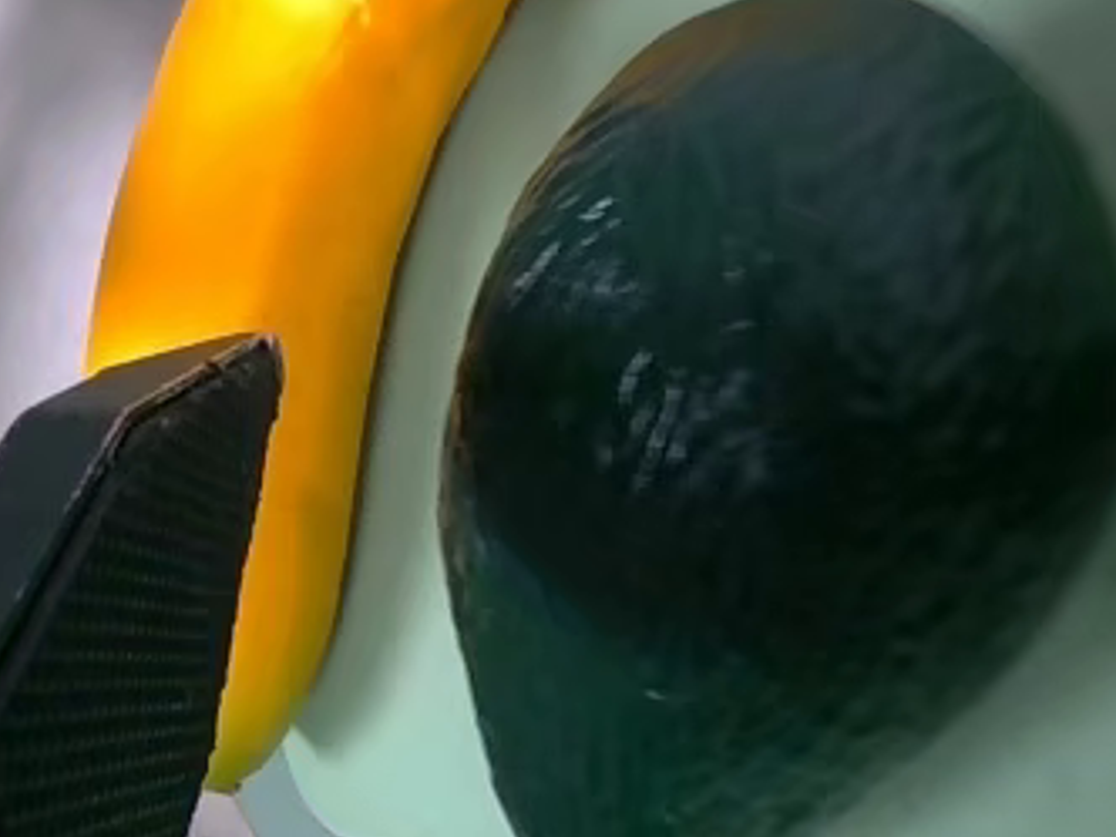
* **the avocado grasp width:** 0.068 m.
